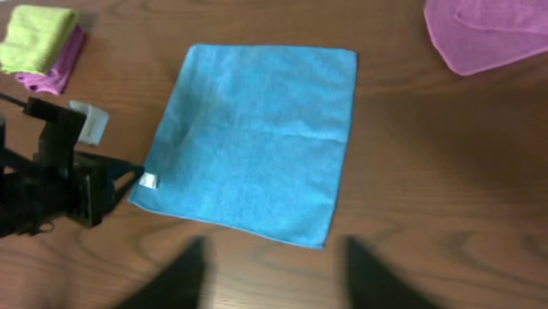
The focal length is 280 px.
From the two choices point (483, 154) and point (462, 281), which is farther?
point (483, 154)

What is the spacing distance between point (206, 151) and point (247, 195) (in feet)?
0.32

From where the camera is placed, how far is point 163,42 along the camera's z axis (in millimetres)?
523

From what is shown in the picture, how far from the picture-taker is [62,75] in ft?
1.79

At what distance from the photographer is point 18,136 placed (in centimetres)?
54.5

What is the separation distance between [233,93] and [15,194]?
0.29 meters

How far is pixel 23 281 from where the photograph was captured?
44.2 cm

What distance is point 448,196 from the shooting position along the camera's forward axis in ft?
1.08

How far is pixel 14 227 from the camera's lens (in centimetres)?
25.4

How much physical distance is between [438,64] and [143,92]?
0.48 m

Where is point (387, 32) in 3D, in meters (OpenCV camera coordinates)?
(0.175, -0.182, 0.416)

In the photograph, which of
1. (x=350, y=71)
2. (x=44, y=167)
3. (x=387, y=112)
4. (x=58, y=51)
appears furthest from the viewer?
(x=58, y=51)

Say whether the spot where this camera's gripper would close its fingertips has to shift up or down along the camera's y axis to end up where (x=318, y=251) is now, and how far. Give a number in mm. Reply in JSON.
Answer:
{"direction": "down", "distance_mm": 87}

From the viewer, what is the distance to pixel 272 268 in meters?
0.35

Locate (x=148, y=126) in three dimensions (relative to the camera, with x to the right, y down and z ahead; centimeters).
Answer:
(-21.0, -4.5, 47.2)

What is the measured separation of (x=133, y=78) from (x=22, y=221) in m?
0.33

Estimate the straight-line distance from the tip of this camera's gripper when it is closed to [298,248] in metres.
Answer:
0.28

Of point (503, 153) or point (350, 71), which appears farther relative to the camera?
point (350, 71)

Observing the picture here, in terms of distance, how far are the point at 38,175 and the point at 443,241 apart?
1.459 feet

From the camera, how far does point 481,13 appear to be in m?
0.37

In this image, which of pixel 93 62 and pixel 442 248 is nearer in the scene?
pixel 442 248

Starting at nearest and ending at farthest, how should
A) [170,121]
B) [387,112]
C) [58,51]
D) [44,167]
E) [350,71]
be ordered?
[44,167] → [387,112] → [350,71] → [170,121] → [58,51]

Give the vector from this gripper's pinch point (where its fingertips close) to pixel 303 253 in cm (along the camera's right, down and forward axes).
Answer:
(4.1, 9.2, 25.7)

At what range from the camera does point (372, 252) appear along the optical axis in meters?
0.33

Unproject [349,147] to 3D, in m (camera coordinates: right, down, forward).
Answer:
(0.106, -0.008, 0.378)

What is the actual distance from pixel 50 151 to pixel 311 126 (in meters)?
0.31

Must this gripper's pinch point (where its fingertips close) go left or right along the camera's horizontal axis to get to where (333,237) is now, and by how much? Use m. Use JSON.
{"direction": "right", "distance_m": 0.078}
